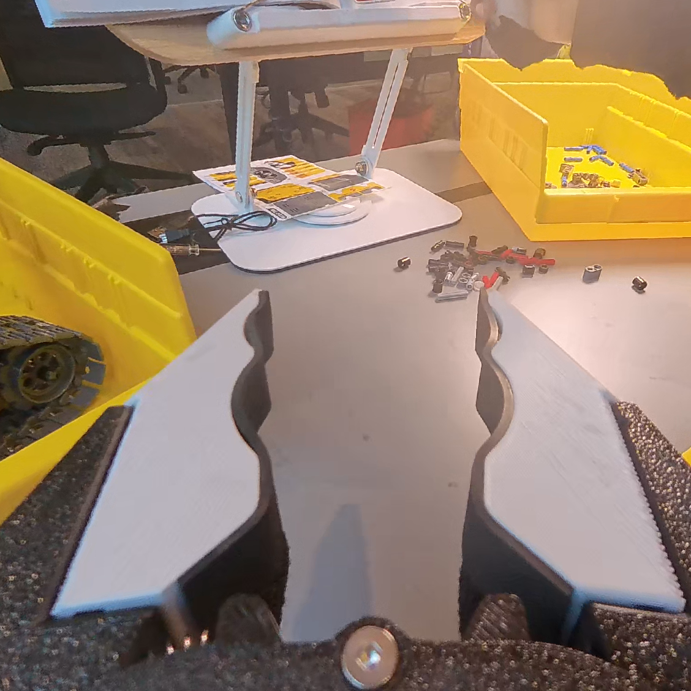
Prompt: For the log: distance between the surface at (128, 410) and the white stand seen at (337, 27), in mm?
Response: Roughly 329 millimetres.

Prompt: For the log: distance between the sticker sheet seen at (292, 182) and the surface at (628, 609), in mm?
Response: Roughly 517 millimetres.

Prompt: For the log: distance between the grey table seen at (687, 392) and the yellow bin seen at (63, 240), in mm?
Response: Roughly 355 millimetres.

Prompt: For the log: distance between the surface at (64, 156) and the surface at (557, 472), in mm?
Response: Roughly 2880 millimetres.

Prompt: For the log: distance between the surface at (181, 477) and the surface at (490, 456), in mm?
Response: Roughly 50 millimetres.

